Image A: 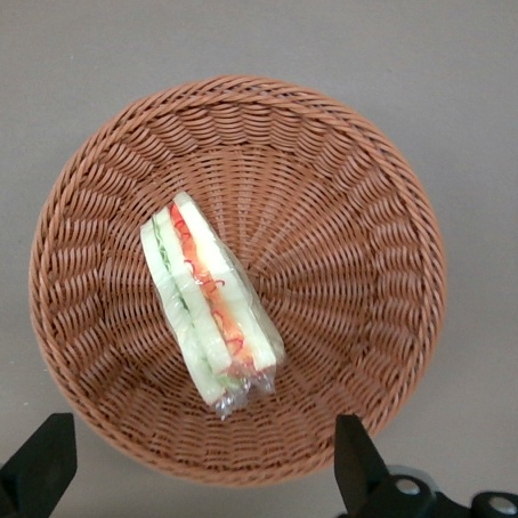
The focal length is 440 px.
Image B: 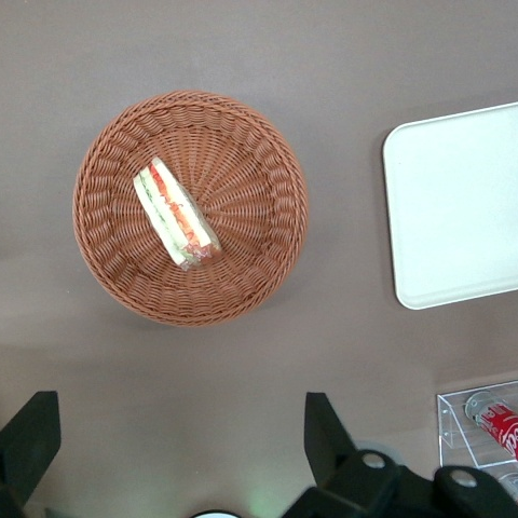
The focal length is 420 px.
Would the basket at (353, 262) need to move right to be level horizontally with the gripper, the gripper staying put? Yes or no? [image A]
No.

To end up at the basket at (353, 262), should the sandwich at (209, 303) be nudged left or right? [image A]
right

